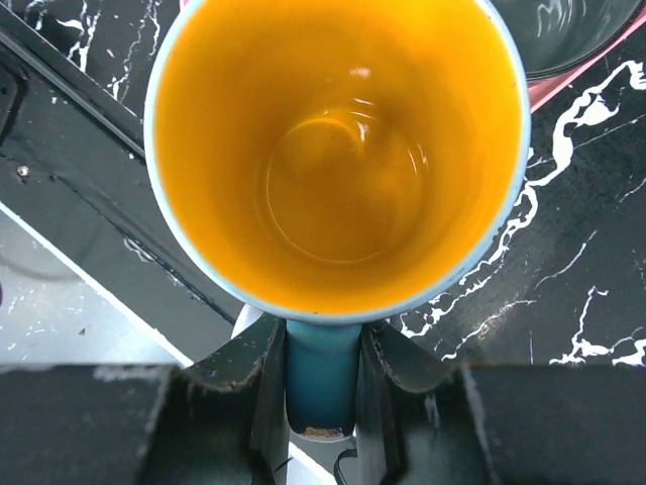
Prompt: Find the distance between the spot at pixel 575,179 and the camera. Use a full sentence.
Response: The spot at pixel 575,179 sits 10.0 in from the camera.

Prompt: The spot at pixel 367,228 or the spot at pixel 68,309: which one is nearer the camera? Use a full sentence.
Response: When the spot at pixel 367,228 and the spot at pixel 68,309 are compared by distance to the camera, the closer is the spot at pixel 367,228.

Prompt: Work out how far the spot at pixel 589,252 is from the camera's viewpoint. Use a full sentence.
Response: The spot at pixel 589,252 appears at a camera distance of 10.3 in.

